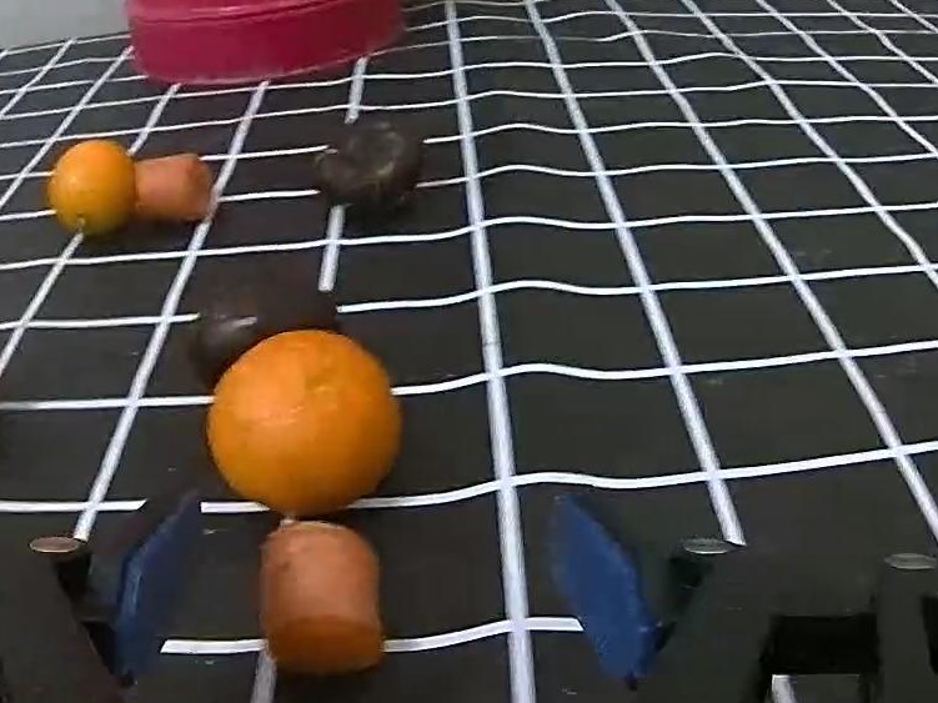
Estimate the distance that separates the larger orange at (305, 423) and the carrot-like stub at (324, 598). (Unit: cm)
roughly 3.8 cm

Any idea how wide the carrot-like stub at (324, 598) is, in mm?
roughly 21 mm

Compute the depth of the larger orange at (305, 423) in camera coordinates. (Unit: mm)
roughly 182 mm

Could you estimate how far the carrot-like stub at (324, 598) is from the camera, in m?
roughly 0.155 m

